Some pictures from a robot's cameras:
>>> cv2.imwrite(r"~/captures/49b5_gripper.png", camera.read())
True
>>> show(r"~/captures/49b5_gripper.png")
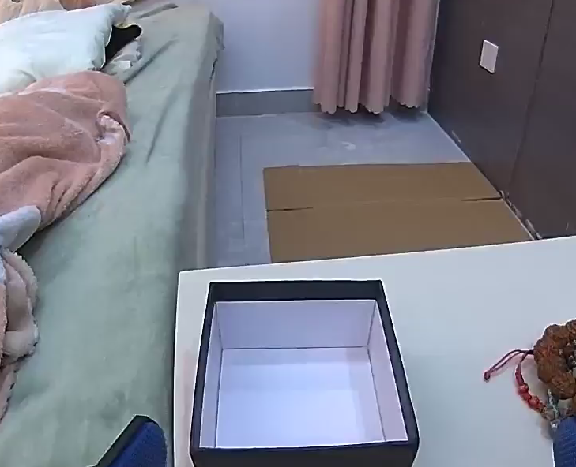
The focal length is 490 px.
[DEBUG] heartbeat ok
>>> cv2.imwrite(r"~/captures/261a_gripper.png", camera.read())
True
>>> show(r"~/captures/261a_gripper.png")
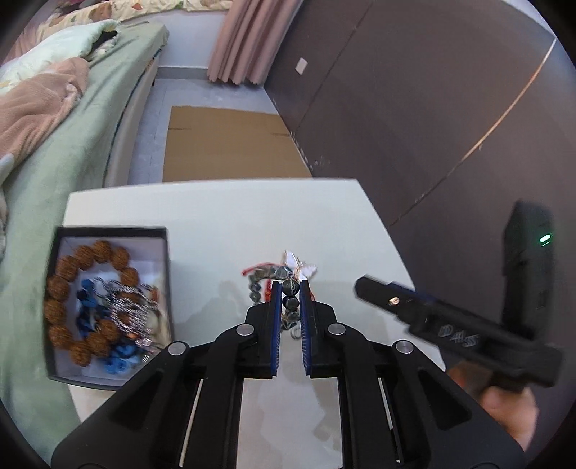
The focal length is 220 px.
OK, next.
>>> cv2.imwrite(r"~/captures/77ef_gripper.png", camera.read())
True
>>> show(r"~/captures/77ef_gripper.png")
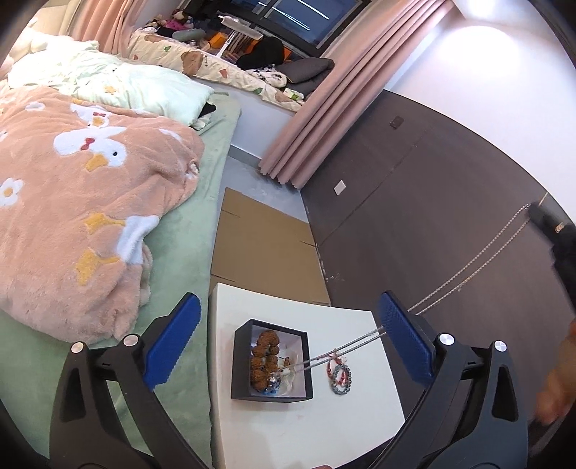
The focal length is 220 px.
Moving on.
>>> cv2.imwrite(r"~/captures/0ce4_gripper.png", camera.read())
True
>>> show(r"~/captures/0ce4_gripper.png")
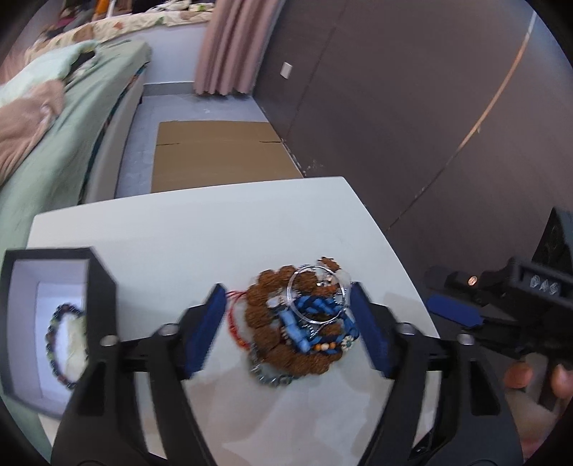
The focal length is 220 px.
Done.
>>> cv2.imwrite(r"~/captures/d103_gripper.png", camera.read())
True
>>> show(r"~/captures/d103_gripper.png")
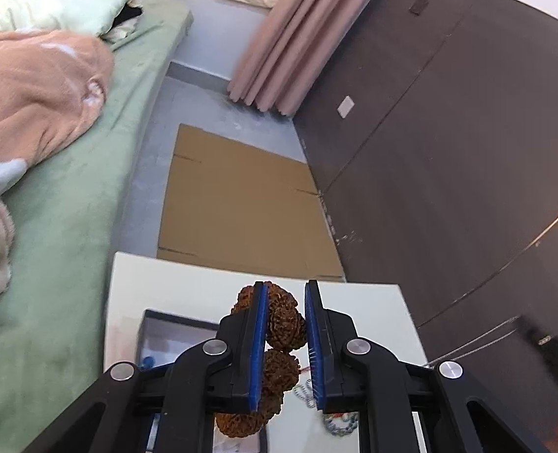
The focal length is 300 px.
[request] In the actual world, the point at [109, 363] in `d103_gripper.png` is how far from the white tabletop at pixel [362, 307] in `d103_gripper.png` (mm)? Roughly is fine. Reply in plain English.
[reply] The vector from the point at [109, 363] in `d103_gripper.png` to the white tabletop at pixel [362, 307] in `d103_gripper.png` has a length of 350 mm.
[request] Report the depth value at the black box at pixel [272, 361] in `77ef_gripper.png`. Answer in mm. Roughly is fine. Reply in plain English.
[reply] The range from the camera to the black box at pixel [272, 361] in `77ef_gripper.png` is 306 mm.
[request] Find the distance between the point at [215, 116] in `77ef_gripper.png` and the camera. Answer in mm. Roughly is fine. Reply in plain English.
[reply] The depth of the point at [215, 116] in `77ef_gripper.png` is 903 mm.
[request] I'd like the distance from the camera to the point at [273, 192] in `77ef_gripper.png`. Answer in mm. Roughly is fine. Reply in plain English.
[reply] The distance between the lens and the point at [273, 192] in `77ef_gripper.png` is 1732 mm.
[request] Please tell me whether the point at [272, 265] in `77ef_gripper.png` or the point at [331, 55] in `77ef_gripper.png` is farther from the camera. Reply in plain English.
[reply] Of the point at [272, 265] in `77ef_gripper.png` and the point at [331, 55] in `77ef_gripper.png`, the one farther from the camera is the point at [331, 55] in `77ef_gripper.png`.
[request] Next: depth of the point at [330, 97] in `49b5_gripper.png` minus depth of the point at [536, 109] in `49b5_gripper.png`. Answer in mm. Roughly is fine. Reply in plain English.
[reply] Taking the point at [536, 109] in `49b5_gripper.png` as the reference, the point at [330, 97] in `49b5_gripper.png` is farther away by 581 mm.
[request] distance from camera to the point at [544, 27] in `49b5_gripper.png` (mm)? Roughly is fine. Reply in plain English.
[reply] The point at [544, 27] in `49b5_gripper.png` sits 1043 mm from the camera.
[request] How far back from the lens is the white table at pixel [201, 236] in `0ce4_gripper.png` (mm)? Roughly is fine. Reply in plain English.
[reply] The scene depth at the white table at pixel [201, 236] in `0ce4_gripper.png` is 200 mm.
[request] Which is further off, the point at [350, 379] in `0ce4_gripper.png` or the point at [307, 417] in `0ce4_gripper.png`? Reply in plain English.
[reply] Between the point at [350, 379] in `0ce4_gripper.png` and the point at [307, 417] in `0ce4_gripper.png`, the more distant from the lens is the point at [350, 379] in `0ce4_gripper.png`.
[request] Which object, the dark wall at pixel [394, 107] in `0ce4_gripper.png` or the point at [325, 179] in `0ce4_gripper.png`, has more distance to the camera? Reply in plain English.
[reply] Of the pair the dark wall at pixel [394, 107] in `0ce4_gripper.png` and the point at [325, 179] in `0ce4_gripper.png`, the one farther out is the dark wall at pixel [394, 107] in `0ce4_gripper.png`.
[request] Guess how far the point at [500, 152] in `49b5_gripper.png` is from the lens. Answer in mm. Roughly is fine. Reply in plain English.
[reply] The range from the camera to the point at [500, 152] in `49b5_gripper.png` is 1335 mm.
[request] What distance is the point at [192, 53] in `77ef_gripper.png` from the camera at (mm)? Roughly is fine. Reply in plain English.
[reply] The camera is separated from the point at [192, 53] in `77ef_gripper.png` by 1080 mm.
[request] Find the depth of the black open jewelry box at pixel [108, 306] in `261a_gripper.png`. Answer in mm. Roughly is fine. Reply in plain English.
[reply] The photo places the black open jewelry box at pixel [108, 306] in `261a_gripper.png` at a depth of 131 mm.
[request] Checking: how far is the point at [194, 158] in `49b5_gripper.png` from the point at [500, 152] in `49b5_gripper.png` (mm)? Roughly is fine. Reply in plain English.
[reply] The distance from the point at [194, 158] in `49b5_gripper.png` to the point at [500, 152] in `49b5_gripper.png` is 1011 mm.
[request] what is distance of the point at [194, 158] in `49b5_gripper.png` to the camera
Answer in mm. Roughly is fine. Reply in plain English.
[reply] Along the camera's viewing axis, the point at [194, 158] in `49b5_gripper.png` is 682 mm out.
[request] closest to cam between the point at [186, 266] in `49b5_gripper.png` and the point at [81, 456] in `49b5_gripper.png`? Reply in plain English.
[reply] Between the point at [186, 266] in `49b5_gripper.png` and the point at [81, 456] in `49b5_gripper.png`, the one closer to the camera is the point at [81, 456] in `49b5_gripper.png`.
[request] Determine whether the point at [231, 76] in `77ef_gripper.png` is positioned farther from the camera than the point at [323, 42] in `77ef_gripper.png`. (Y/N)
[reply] N
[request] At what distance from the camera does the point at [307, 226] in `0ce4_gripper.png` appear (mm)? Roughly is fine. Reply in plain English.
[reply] The range from the camera to the point at [307, 226] in `0ce4_gripper.png` is 251 mm.
